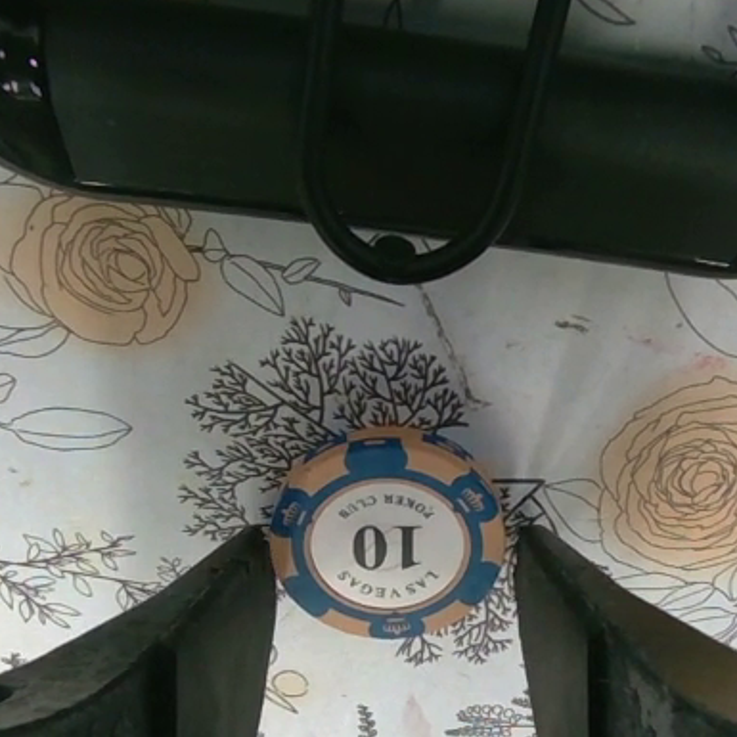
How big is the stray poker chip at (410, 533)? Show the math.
Physical size ≈ 3.9 cm
Endpoints: (270, 533), (504, 533)
Size in pixels = 504 - 270 = 234 px
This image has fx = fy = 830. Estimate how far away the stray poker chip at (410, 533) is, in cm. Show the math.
Depth = focal length * physical size / size in pixels = 830 * 3.9 / 234 = 13.8 cm
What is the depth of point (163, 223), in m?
0.124
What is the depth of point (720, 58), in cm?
11.2
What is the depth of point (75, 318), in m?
0.131
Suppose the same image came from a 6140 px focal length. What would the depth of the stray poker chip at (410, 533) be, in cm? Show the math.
Depth = focal length * physical size / size in pixels = 6140 * 3.9 / 234 = 102.3 cm
